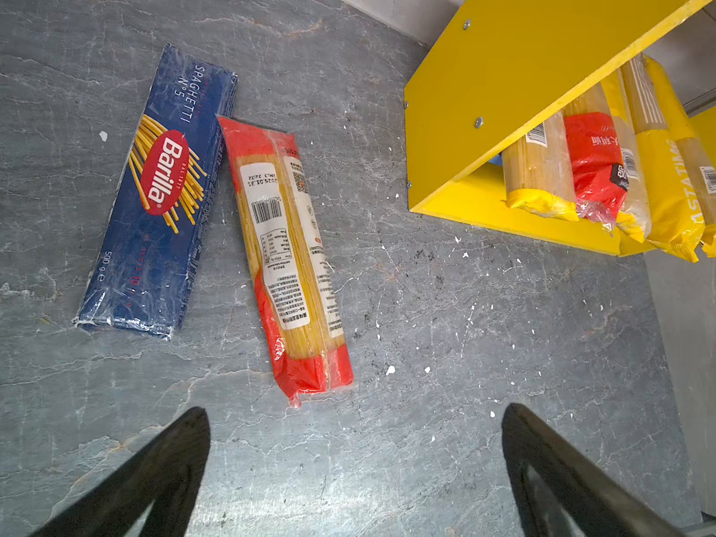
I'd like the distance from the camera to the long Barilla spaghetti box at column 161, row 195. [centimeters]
roughly 26.6 cm
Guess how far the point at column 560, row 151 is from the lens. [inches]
roughly 11.5 in
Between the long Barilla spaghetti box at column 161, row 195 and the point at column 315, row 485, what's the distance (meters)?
roughly 0.295 m
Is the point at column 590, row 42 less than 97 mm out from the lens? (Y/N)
N
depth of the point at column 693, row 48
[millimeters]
roughly 528 mm
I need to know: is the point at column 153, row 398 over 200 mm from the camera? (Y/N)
Y
